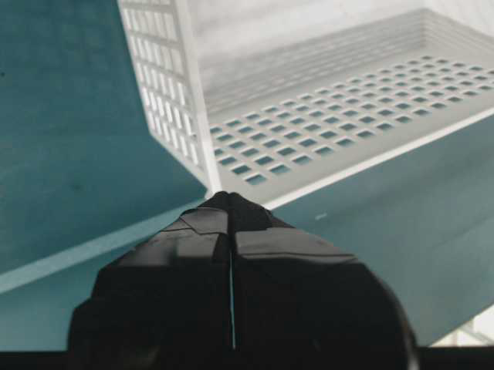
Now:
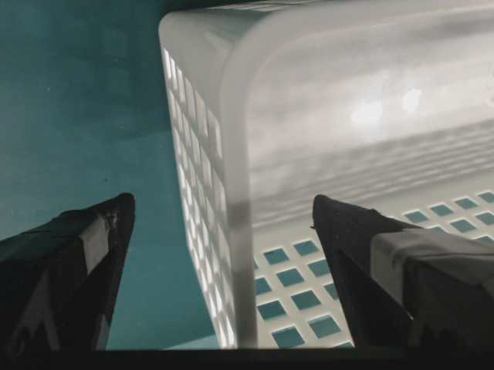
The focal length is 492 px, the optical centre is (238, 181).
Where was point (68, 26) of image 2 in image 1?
out of view
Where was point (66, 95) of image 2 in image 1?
[54, 24]
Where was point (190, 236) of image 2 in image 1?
[151, 118]
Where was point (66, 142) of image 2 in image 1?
[57, 58]
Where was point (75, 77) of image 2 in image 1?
[58, 10]
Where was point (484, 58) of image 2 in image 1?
out of view
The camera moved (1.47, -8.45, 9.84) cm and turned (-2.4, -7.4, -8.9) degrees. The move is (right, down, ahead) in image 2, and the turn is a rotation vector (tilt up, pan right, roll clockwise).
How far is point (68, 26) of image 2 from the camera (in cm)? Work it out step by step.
Match in image 1: out of view, so can't triangulate
Depth ≈ 18.8 cm
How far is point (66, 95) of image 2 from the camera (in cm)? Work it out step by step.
Match in image 1: (54, 24)
Lens distortion: small
Without the rotation = (54, 24) rotated by (2.4, 7.4, 8.9) degrees = (148, -14)
Shift in y = -14 - 95 = -109 px
Pixels from centre = -14 - 181 = -195 px
Depth = (focal length · move down - pixels from centre · move ahead) / shift = (492 · (-8.45) - (-195) · 9.84) / (-109) = (-4157.4 - (-1918.8)) / (-109) = -2238.6 / (-109) = 20.5 cm
